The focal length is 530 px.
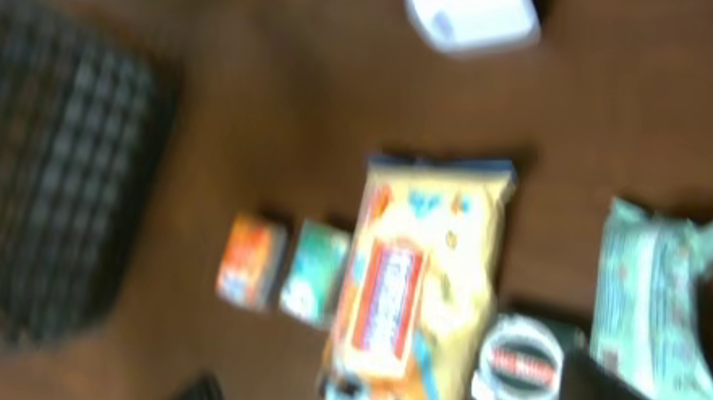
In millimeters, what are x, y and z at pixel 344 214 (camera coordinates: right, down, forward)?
(-10, 13, 471)

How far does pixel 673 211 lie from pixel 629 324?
85mm

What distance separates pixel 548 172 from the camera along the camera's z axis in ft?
1.232

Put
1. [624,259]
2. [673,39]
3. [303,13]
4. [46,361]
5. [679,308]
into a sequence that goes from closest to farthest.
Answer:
[679,308], [624,259], [673,39], [303,13], [46,361]

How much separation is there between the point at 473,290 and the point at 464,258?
2.4 centimetres

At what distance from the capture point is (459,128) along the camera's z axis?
1.393 ft

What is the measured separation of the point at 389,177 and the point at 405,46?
0.448 feet

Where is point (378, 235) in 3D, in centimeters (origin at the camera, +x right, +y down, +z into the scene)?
(1.7, 2.7, 39.9)

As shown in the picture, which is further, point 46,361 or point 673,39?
point 46,361

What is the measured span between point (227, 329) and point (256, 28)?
0.332m

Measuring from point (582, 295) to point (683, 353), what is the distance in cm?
8.0

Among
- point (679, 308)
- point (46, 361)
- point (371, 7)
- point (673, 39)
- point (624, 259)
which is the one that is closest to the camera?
point (679, 308)

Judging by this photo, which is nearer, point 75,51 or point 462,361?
point 462,361

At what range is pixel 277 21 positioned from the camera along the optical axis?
1.918 ft

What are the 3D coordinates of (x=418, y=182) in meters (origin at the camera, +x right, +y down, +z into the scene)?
(0.047, -0.013, 0.392)

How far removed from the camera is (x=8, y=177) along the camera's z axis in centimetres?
50.2

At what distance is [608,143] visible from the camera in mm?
356

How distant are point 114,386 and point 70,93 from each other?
1.068 ft

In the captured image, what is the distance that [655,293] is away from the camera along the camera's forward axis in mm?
282

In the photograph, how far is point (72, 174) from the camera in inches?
21.67

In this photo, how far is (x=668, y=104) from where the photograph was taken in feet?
1.116

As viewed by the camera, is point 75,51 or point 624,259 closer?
point 624,259

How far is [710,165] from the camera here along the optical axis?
0.318m
